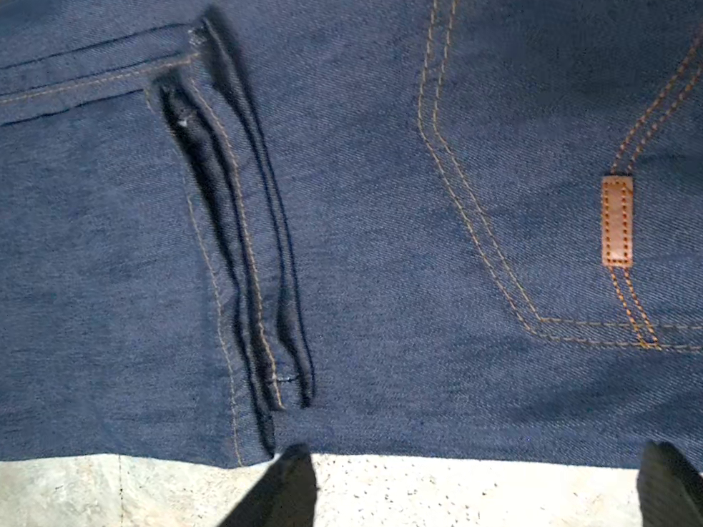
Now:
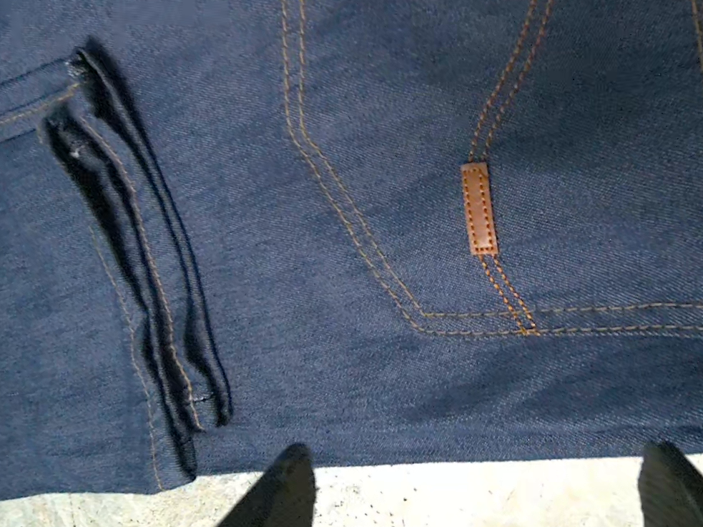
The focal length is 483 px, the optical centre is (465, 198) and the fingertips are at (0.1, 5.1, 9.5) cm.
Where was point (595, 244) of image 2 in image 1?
out of view
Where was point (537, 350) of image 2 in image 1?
[657, 364]
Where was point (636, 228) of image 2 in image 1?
out of view
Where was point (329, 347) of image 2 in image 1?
[431, 340]
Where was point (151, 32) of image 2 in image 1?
[280, 8]
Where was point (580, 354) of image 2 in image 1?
out of view
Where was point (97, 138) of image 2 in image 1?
[206, 109]
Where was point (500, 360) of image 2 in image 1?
[616, 370]
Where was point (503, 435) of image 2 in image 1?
[607, 443]
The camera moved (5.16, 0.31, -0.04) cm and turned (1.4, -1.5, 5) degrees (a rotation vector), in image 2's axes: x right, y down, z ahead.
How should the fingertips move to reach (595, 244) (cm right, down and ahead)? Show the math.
Match in image 1: out of view, so can't triangulate
Depth ≈ 15.3 cm
Right of the camera = (x − centre x) × depth / focal length = (595 − 465) × 15.3 / 483 = 4.1 cm
Down from the camera = (y − centre y) × depth / focal length = (244 − 198) × 15.3 / 483 = 1.5 cm
Offset = (right, down, depth) − fingertips = (4.1, 1.5, 15.3) − (0.1, 5.1, 9.5) = (4.0, -3.6, 5.8) cm
Would closing now pinch that exact spot? no
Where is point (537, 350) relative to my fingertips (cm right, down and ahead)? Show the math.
Match in image 1: (657, 364)
Lens distortion: small
Corrected for the turn = (657, 364) rotated by (-1.4, 1.5, -5) degrees = (688, 361)
Disparity in x = 688 − 537 = 151 px
Pixels from centre = 688 − 465 = 223 px
Depth = (focal length × move right − pixels from centre × move ahead) / disparity = (483 × 5.16 − 223 × (-0.04)) / 151 = (2492.28 − (-8.92)) / 151 = 2501.2 / 151 = 16.6 cm
Right of the camera ≈ 2.5 cm
Down from the camera ≈ 4.9 cm
Offset = (right, down, depth) − fingertips = (2.5, 4.9, 16.6) − (0.1, 5.1, 9.5) = (2.4, -0.2, 7.1) cm
Would closing now pinch that exact spot? no
